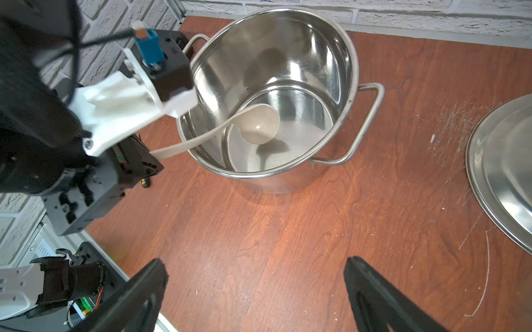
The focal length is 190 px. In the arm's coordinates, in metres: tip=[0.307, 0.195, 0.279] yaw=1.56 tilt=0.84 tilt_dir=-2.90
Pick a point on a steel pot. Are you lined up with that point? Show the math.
Steel pot: at (279, 59)
Spot straight below the gripper: (298, 243)
Offset right in the image: about -0.008 m
Offset up in the image: about 0.321 m
Image right, in the arm's axes = (cos(yaw), sin(yaw)) = (cos(1.56), sin(1.56)) = (0.011, 1.000)
Image up, in the arm's axes = (-sin(yaw), cos(yaw)) = (-1.000, 0.011)
Move = offset right * image right + offset up * image up = -0.008 * (0.011, 1.000) + 0.321 * (-1.000, 0.011) = (-0.321, -0.004) m
Goal = tip + move = (0.307, 0.195) + (-0.321, -0.004) = (-0.014, 0.191) m
Length of the move = sqrt((-0.321)^2 + (-0.004)^2) = 0.321 m
Lined up (within 0.02 m)? 0.321 >= 0.02, so no
